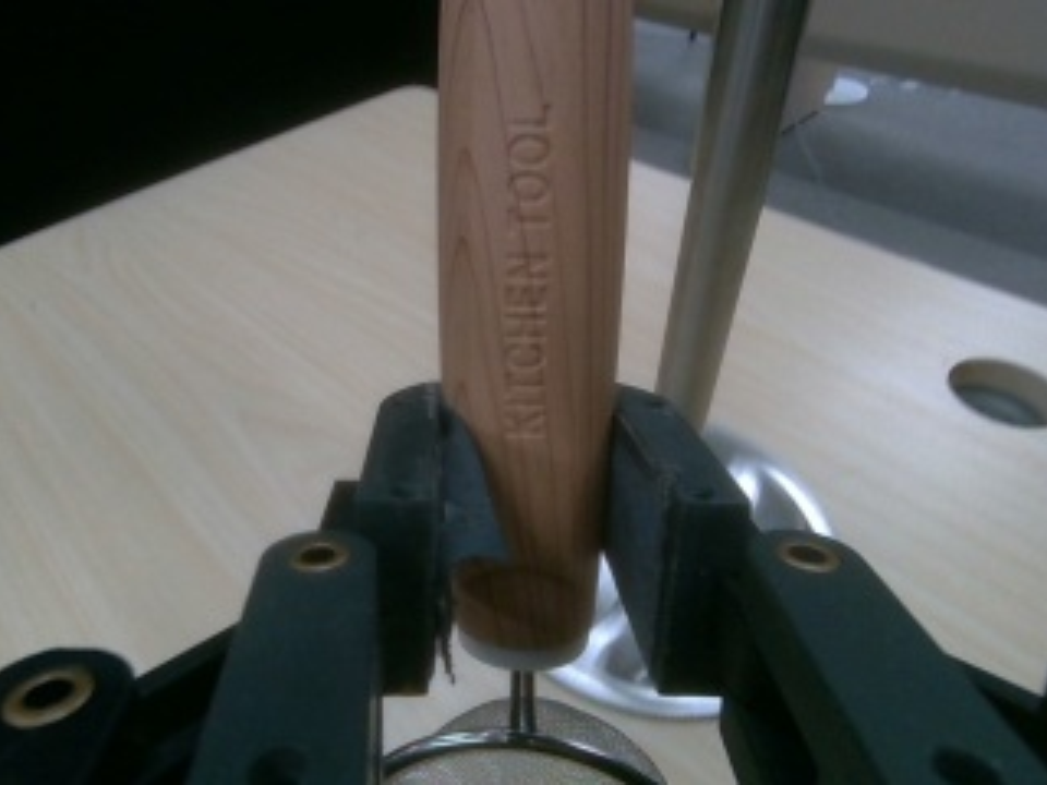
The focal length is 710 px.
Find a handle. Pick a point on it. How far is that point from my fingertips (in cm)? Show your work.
Where the fingertips would meet: pixel (509, 446), depth ≈ 11.2 cm
Handle: pixel (534, 53), depth ≈ 7.9 cm
Forward = object depth - fingertip depth = 7.9 - 11.2 = -3.3 cm
Right of the fingertips ≈ 0.0 cm
Down from the fingertips ≈ -4.6 cm
Distance = sqrt(forward^2 + right^2 + down^2) = sqrt((-3.3)^2 + 0.0^2 + (-4.6)^2) = 5.7 cm
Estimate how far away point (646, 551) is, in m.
0.082
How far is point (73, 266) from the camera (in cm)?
47.2
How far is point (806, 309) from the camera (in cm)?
39.8
